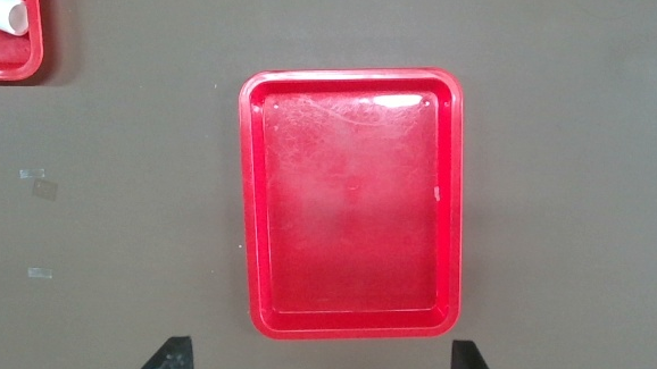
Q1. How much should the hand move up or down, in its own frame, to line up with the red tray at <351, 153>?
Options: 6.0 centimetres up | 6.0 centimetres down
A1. 6.0 centimetres up

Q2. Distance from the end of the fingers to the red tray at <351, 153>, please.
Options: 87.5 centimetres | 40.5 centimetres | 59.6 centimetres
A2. 40.5 centimetres

